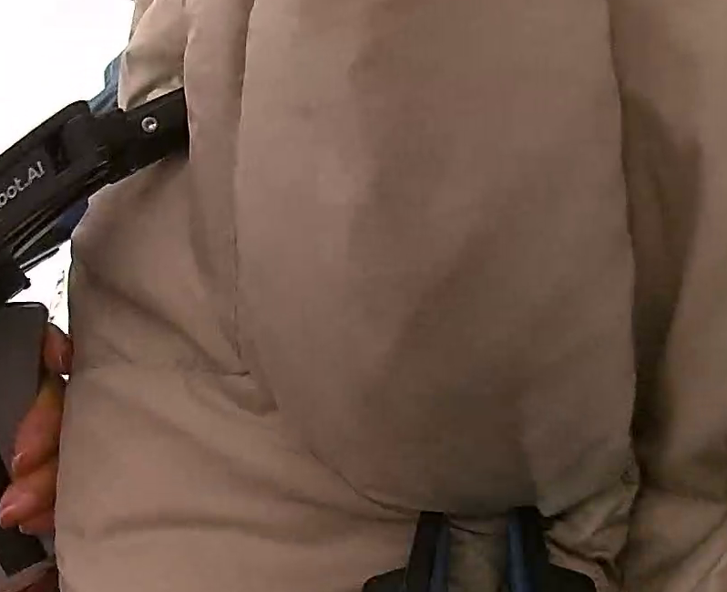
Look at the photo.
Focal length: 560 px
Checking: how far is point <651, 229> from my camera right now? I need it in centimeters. 8
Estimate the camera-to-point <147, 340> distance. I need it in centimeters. 14
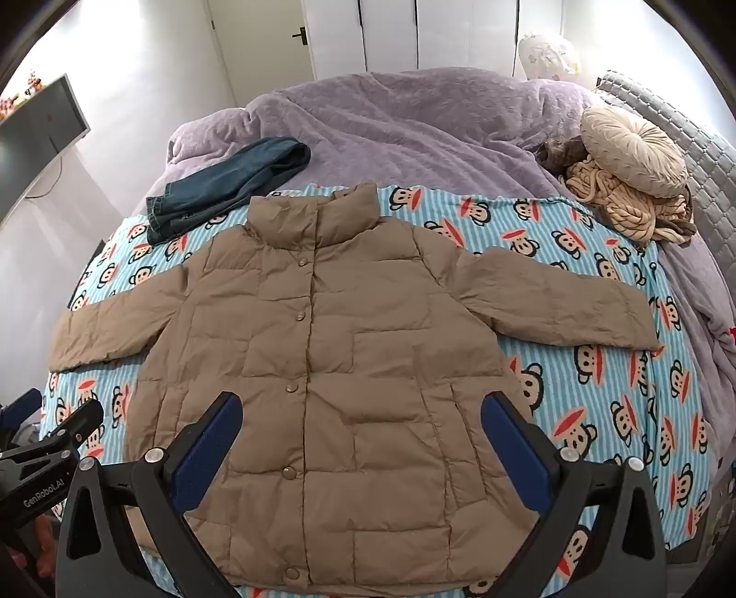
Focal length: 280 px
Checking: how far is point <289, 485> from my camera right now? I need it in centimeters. 21
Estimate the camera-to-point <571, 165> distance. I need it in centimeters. 57
